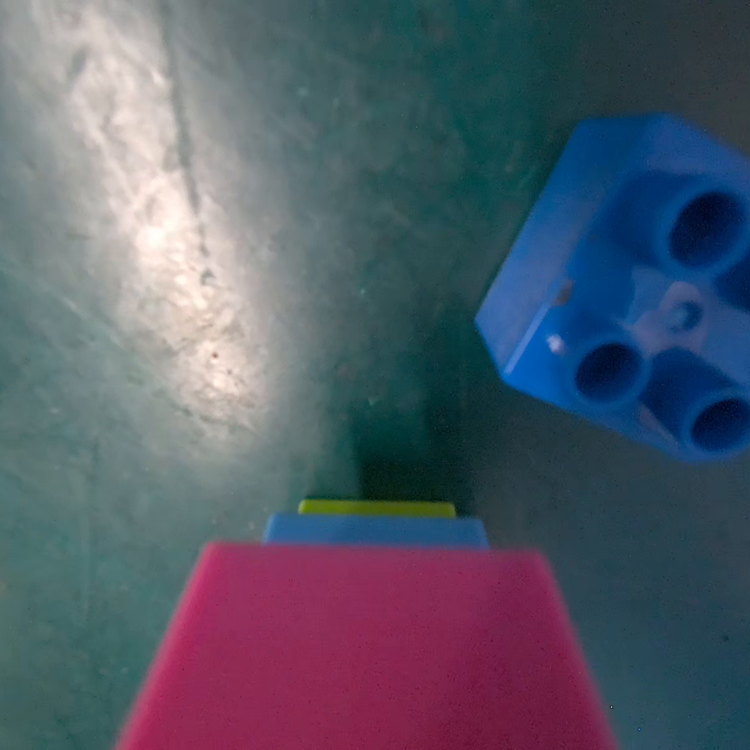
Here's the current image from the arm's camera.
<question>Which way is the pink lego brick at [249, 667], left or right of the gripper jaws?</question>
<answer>left</answer>
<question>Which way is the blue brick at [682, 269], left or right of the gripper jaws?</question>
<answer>right</answer>
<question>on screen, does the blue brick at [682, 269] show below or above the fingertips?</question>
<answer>above</answer>
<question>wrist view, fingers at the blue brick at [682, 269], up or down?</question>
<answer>up</answer>
